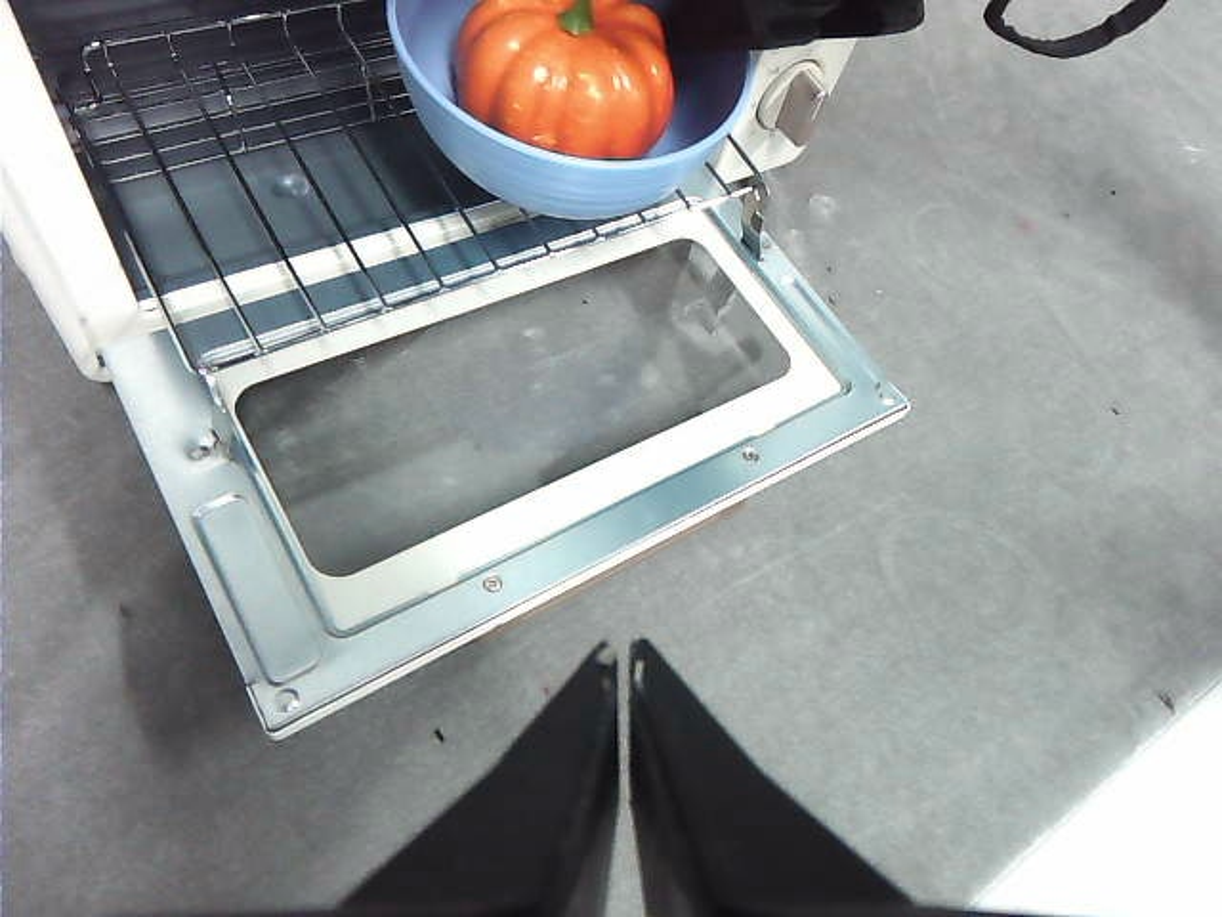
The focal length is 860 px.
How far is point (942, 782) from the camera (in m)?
0.355
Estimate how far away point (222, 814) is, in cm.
29.6
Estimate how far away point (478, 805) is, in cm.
7.8
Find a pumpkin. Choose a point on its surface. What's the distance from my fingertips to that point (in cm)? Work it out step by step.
Where the fingertips would meet: pixel (632, 667), depth ≈ 12.3 cm
Pumpkin: pixel (566, 75), depth ≈ 29.8 cm
Ahead = object depth − fingertip depth = 29.8 − 12.3 = 17.5 cm
Right of the fingertips ≈ -2.1 cm
Down from the fingertips ≈ -16.1 cm
Total distance = √(ahead² + right² + down²) = √(17.5² + (-2.1)² + (-16.1)²) = 23.9 cm
